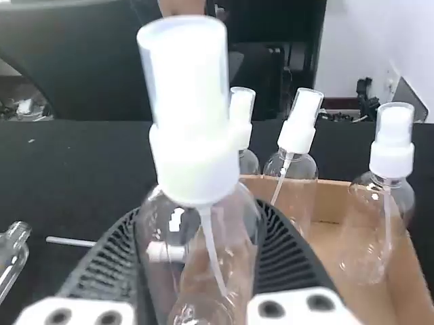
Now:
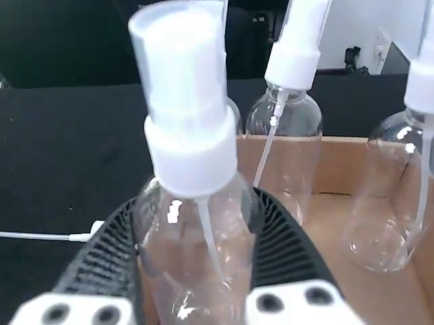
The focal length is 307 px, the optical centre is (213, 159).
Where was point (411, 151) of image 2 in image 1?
[376, 198]
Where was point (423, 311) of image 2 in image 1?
[391, 314]
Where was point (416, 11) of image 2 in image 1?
[424, 50]
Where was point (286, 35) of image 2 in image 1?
[292, 118]
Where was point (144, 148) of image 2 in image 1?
hidden
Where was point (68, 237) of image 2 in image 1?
hidden
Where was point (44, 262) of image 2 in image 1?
hidden
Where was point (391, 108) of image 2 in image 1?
hidden
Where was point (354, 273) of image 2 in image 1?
[342, 285]
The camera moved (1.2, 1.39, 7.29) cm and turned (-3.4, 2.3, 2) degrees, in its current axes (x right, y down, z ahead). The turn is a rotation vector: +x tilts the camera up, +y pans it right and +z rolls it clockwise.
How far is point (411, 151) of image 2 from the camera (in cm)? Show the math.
Match in image 1: (376, 198)
Lens distortion: small
With the camera's turn undone = (376, 198) rotated by (3.4, -2.3, -2) degrees = (361, 174)
Disparity in x = 361 − 411 = -50 px
Pixels from centre = 361 − 213 = 148 px
Depth = (focal length × move right − pixels from centre × move ahead) / disparity = (307 × 1.2 − 148 × 7.29) / (-50) = (368.4 − 1078.92) / (-50) = -710.52 / (-50) = 14.2 cm
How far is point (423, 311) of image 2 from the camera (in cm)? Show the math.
Match in image 1: (391, 314)
Lens distortion: small
With the camera's turn undone = (391, 314) rotated by (3.4, -2.3, -2) degrees = (375, 283)
Disparity in x = 375 − 423 = -48 px
Pixels from centre = 375 − 213 = 162 px
Depth = (focal length × move right − pixels from centre × move ahead) / disparity = (307 × 1.2 − 162 × 7.29) / (-48) = (368.4 − 1180.98) / (-48) = -812.58 / (-48) = 16.9 cm
